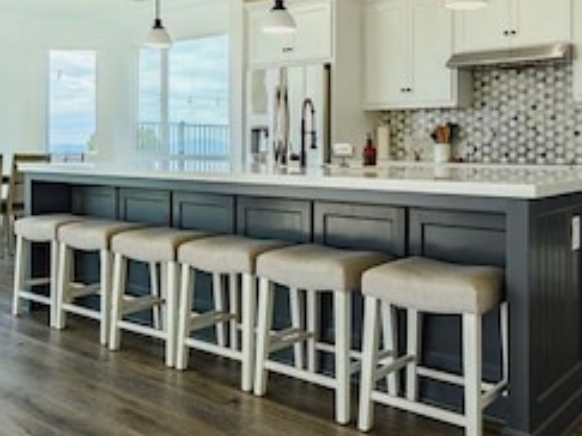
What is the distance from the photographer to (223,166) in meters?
3.80

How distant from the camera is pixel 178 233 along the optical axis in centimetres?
342

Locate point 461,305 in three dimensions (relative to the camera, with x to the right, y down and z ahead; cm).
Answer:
(55, 28, 240)

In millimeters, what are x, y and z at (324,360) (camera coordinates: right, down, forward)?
(144, 639, 3316)

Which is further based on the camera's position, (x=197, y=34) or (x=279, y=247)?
(x=197, y=34)

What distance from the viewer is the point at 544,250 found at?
2610 mm

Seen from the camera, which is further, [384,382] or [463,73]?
[463,73]

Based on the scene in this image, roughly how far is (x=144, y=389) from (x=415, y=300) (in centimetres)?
129

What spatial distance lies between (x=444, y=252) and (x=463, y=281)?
48cm

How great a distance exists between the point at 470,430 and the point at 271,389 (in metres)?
0.95

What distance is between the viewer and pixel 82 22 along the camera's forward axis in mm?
8419

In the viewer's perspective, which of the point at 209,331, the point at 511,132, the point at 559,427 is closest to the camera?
the point at 559,427

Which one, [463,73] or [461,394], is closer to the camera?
[461,394]

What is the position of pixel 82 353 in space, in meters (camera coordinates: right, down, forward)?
(-1.06, 0.67, 3.56)

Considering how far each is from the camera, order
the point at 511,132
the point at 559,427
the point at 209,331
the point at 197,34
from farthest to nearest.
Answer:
the point at 197,34 > the point at 511,132 > the point at 209,331 > the point at 559,427

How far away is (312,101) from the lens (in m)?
5.74

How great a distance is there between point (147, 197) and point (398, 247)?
1599 mm

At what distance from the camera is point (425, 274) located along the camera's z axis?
2530mm

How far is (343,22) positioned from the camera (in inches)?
223

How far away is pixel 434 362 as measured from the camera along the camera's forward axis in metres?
2.97

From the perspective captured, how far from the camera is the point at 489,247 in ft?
9.09

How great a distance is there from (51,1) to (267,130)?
3127 millimetres

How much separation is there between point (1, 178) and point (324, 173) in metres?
4.22
